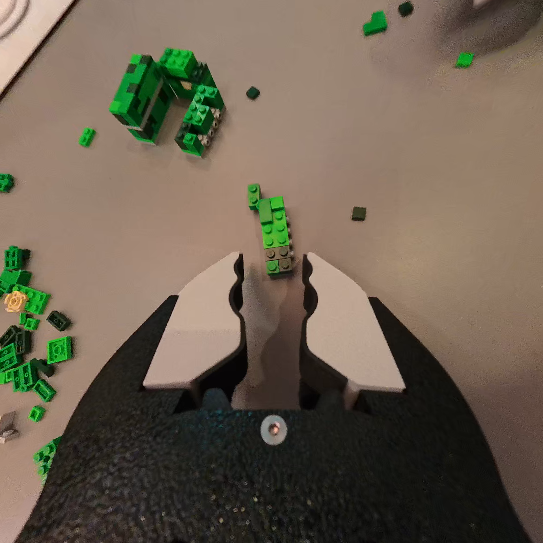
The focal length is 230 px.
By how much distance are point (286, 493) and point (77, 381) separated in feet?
0.616

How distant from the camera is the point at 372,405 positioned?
58mm

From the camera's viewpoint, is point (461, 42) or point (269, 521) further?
point (461, 42)

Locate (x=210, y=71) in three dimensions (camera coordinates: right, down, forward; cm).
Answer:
(-5.2, -17.0, 19.4)

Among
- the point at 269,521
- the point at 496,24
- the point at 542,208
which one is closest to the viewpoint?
the point at 269,521

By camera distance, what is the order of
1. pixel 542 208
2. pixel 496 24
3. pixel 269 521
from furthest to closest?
pixel 496 24
pixel 542 208
pixel 269 521

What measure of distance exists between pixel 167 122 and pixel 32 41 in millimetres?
198

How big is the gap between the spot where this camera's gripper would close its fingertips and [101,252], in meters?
0.138

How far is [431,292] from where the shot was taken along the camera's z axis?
0.441 feet

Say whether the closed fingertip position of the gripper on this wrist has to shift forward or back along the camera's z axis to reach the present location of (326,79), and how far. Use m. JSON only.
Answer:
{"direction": "forward", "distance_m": 0.029}

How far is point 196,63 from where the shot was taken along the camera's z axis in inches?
6.68

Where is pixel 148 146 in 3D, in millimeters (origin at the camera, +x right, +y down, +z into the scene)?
(-102, -104, 190)

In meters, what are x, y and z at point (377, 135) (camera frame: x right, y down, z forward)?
(0.074, -0.095, 0.159)

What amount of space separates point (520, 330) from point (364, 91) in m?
0.182

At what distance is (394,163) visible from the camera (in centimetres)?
15.3

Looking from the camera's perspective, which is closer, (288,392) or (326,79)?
(288,392)

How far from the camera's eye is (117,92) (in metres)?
0.162

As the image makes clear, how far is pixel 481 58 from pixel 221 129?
188mm

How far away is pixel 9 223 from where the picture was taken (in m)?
0.199

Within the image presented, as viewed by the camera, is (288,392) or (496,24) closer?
(288,392)

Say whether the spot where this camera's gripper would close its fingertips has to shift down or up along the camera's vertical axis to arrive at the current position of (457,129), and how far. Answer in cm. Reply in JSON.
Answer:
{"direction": "up", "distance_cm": 8.4}

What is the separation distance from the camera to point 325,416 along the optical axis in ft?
0.170

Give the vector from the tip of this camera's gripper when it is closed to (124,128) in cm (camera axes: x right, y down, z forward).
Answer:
(-12.8, -11.5, 5.4)

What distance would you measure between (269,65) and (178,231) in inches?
6.06

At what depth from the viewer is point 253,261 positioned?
0.156 metres

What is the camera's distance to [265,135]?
6.83 inches

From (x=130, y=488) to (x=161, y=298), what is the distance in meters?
0.134
